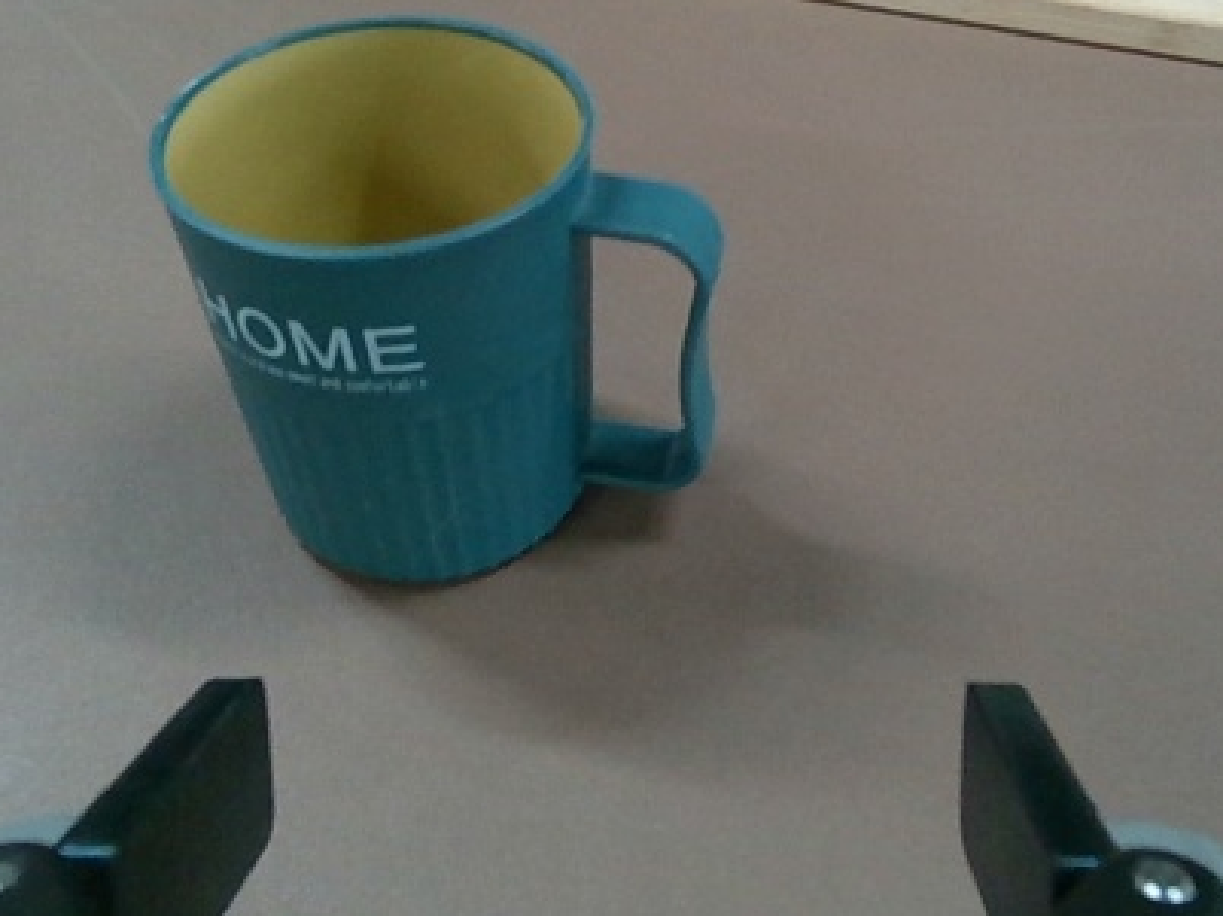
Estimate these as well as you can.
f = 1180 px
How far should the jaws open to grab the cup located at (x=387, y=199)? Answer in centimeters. About 9.4 centimeters across.
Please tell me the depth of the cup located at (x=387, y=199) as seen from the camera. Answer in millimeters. Its depth is about 276 millimeters.
